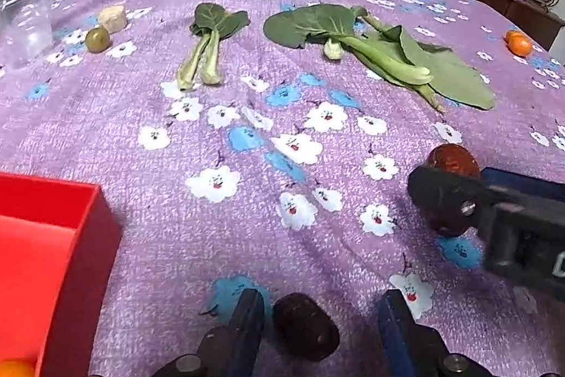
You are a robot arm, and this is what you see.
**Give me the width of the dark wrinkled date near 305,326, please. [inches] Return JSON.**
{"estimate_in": 1.1}

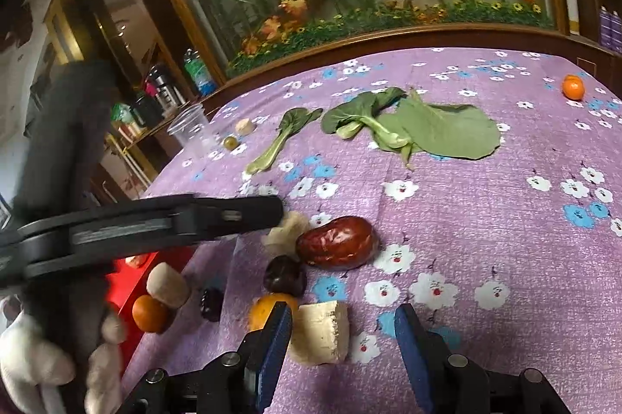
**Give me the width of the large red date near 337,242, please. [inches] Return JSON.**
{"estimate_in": 1.2}

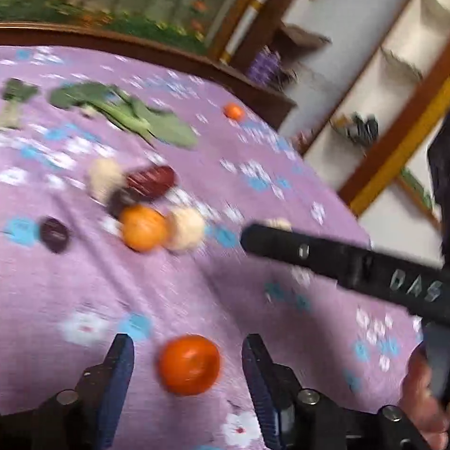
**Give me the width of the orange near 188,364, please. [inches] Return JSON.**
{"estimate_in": 1.4}

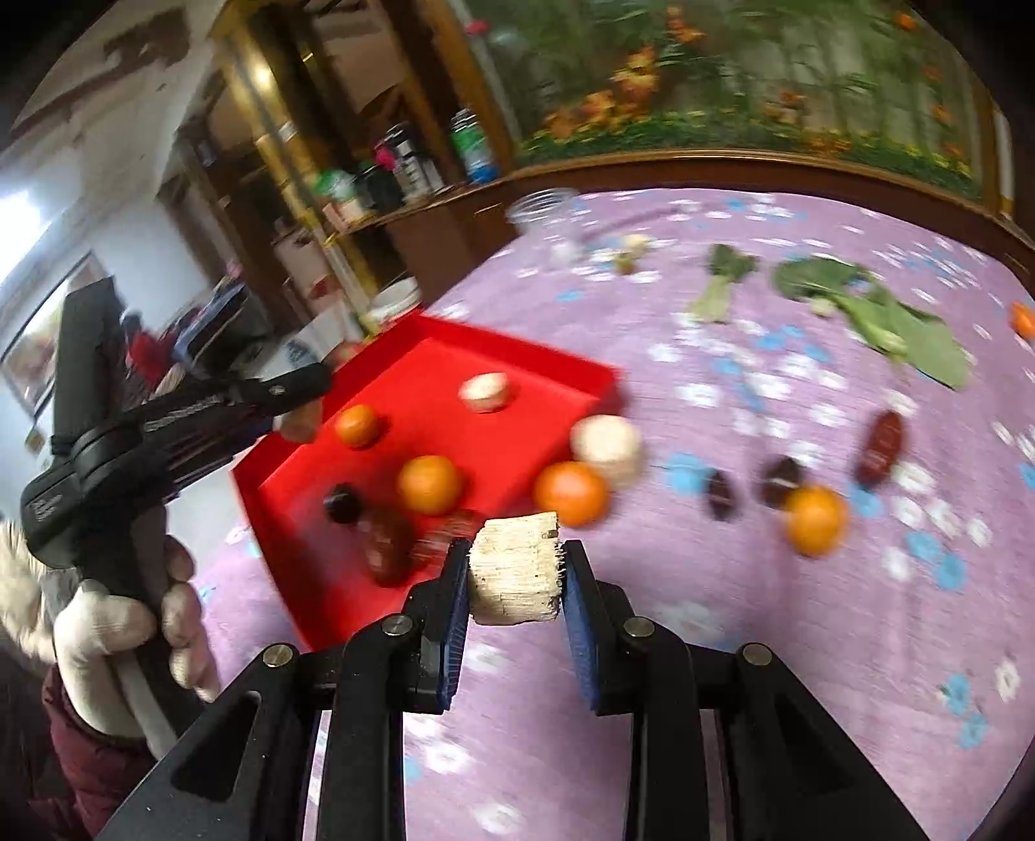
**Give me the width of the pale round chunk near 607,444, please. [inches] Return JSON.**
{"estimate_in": 1.7}

